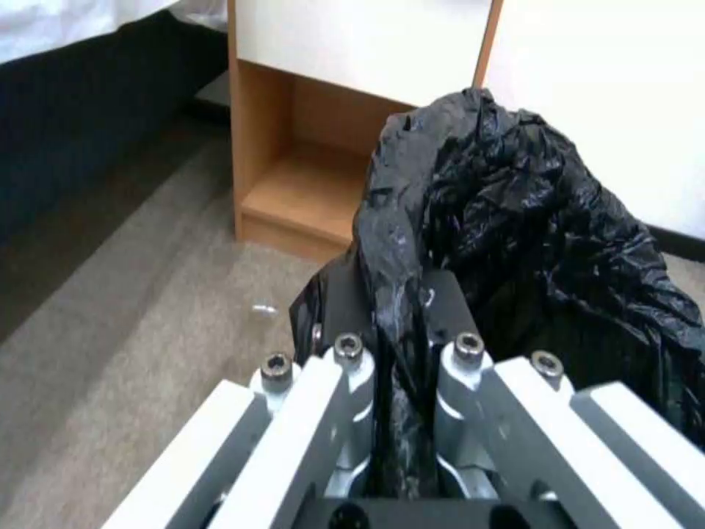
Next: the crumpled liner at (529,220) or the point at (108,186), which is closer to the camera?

The crumpled liner at (529,220).

